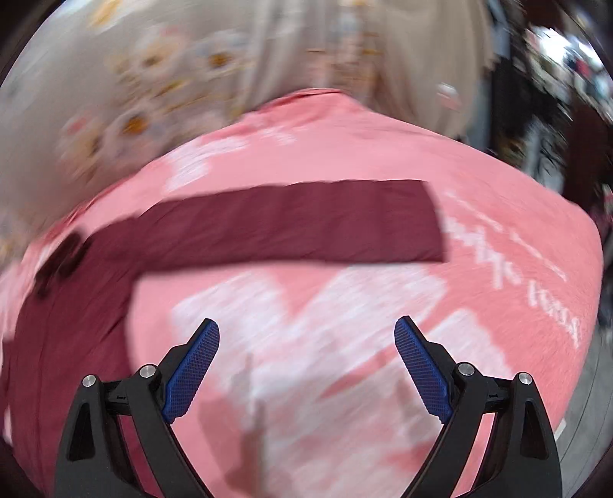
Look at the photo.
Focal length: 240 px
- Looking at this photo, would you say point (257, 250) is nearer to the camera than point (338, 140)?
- yes
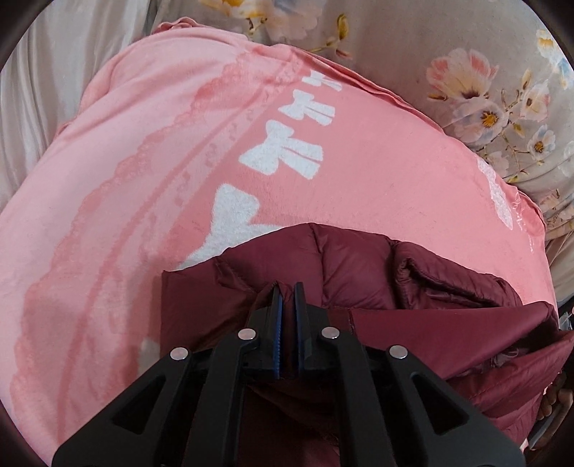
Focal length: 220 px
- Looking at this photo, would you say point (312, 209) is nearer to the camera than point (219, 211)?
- no
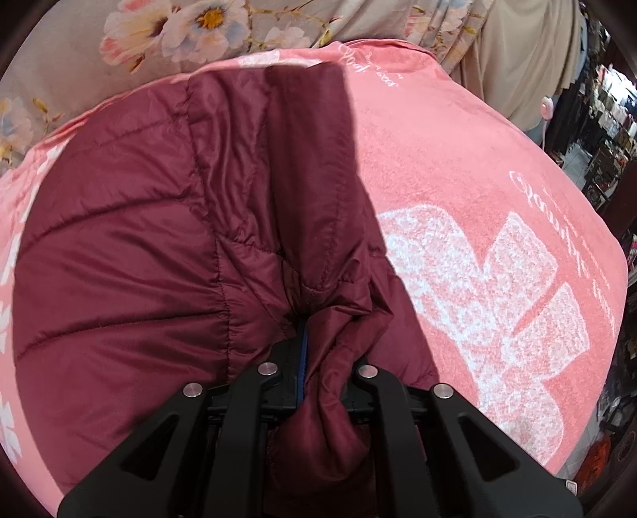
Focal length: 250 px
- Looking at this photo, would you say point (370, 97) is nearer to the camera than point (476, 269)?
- no
